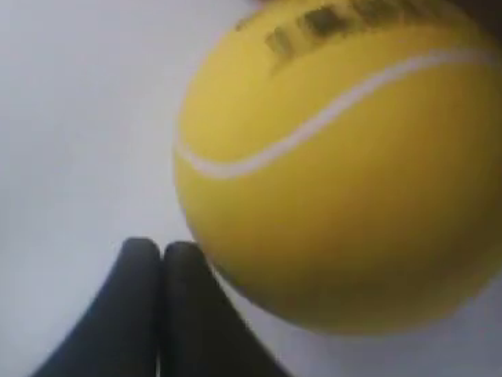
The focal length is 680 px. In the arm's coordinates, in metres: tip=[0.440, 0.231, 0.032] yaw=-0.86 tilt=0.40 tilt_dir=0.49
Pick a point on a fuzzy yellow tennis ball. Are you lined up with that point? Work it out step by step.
Fuzzy yellow tennis ball: at (357, 156)
Spot straight below the gripper: (146, 265)
Error right in the image ≈ 0.022 m
Error up in the image ≈ 0.026 m
Image right, in the arm's axes = (cos(yaw), sin(yaw)) = (cos(-0.86), sin(-0.86)) = (0.652, -0.758)
Image up, in the arm's axes = (-sin(yaw), cos(yaw)) = (0.758, 0.652)
Move = error right · image right + error up · image up = 0.022 · (0.652, -0.758) + 0.026 · (0.758, 0.652) = (0.034, 0.000) m
Goal = tip + move = (0.440, 0.231) + (0.034, 0.000) = (0.474, 0.231) m
Distance to move = √(0.034² + 0.000²) = 0.034 m
Lined up (within 0.02 m)? 0.034 ≥ 0.02, so no
